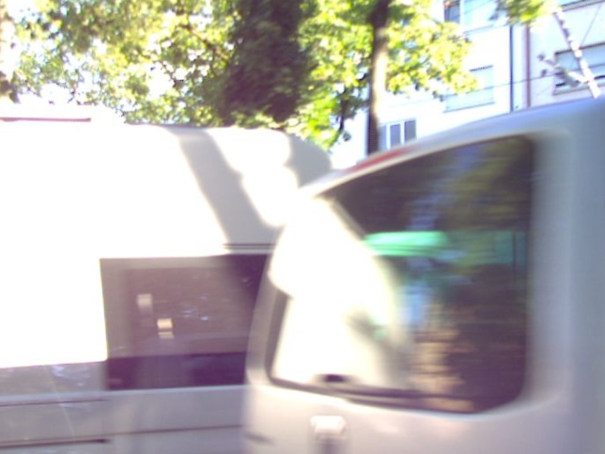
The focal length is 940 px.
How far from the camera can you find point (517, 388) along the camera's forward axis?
1695mm

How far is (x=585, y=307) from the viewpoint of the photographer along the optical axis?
68.8 inches

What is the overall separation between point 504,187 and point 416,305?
39 centimetres

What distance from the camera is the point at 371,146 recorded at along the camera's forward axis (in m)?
2.65

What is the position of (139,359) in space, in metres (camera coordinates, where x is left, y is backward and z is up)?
(0.69, -3.88, -0.54)

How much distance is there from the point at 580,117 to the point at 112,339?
2.35 meters

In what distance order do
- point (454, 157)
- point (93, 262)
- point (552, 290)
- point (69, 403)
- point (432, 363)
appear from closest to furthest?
point (552, 290) < point (432, 363) < point (454, 157) < point (69, 403) < point (93, 262)

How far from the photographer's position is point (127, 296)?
12.6 ft

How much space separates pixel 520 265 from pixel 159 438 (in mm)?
2288

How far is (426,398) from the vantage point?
6.69 feet

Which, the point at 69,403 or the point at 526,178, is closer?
the point at 526,178

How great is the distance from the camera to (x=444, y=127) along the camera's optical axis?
8.50ft

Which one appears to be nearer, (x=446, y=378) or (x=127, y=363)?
(x=446, y=378)

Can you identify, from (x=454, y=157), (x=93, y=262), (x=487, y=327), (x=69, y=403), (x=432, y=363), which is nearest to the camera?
(x=487, y=327)

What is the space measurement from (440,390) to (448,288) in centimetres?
23

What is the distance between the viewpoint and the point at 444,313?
2205mm

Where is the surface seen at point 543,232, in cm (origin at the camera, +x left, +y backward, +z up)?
(-46, -188, -2)

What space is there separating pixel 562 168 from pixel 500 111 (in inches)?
6.2

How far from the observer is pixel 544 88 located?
2005 mm

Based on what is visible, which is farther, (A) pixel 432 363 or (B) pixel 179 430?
(B) pixel 179 430

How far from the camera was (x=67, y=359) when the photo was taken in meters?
3.73

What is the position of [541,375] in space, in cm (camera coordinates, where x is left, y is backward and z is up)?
(-45, -180, -27)

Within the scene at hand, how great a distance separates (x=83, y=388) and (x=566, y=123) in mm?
2450
